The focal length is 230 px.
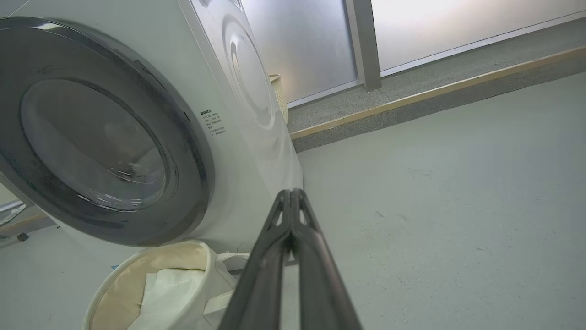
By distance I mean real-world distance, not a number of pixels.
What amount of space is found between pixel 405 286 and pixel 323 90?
1083 mm

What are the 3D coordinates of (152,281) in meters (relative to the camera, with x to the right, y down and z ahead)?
(-0.384, 0.324, 0.608)

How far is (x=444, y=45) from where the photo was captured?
3.945 ft

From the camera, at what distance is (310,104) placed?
4.457 feet

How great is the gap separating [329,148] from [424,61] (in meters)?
0.734

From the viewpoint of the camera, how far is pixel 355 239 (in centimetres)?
65.1

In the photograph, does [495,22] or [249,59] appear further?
[495,22]

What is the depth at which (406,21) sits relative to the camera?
1.131 m

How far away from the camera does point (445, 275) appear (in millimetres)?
493

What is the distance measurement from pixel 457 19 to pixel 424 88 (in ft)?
1.497

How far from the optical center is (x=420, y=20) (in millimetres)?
1131

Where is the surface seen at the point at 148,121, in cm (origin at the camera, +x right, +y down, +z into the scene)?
(-25.2, -7.4, 39.1)

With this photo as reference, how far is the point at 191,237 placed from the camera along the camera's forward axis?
22.64 inches

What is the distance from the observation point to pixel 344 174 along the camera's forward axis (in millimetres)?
922

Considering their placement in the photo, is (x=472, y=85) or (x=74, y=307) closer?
(x=74, y=307)

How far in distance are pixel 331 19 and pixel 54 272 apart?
184.2cm

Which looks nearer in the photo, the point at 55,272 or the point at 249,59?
the point at 249,59
